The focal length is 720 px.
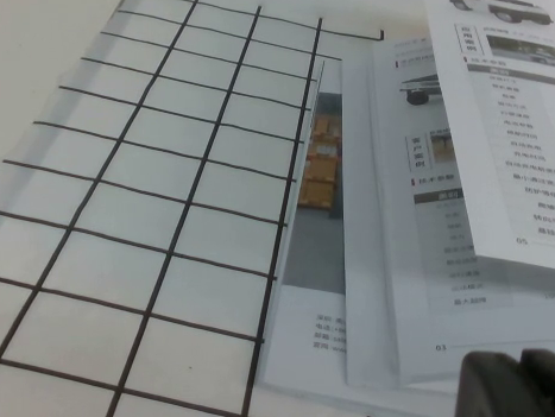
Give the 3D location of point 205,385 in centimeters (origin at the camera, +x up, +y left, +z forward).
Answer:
(-6.3, 2.6, 25.4)

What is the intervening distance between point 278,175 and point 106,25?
174mm

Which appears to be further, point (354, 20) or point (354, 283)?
point (354, 20)

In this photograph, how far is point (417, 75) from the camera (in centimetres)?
42.7

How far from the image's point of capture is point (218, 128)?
386 millimetres

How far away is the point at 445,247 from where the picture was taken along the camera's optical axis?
308mm

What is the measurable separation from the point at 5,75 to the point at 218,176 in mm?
137

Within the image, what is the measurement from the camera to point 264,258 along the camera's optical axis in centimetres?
31.2

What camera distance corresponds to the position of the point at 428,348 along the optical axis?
0.27 m

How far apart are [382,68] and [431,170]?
0.11m

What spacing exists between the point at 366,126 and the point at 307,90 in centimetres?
5.9

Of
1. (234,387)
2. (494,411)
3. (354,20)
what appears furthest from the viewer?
(354,20)

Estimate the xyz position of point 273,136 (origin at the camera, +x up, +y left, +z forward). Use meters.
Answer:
(0.039, 0.002, 0.391)

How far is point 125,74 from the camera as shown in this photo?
413 mm

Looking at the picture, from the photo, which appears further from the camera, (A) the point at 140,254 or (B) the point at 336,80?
(B) the point at 336,80

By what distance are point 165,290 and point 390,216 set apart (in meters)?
0.11

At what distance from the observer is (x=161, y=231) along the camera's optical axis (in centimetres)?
31.3

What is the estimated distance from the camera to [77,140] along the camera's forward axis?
1.163 ft

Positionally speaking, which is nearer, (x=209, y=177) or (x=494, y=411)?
(x=494, y=411)

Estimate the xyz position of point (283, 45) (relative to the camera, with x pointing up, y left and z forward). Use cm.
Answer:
(10.7, -0.4, 47.7)

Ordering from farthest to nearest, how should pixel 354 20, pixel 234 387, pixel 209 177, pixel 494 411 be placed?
pixel 354 20 > pixel 209 177 > pixel 234 387 > pixel 494 411

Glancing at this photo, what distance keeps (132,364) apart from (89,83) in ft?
0.65

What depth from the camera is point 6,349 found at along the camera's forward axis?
9.84 inches
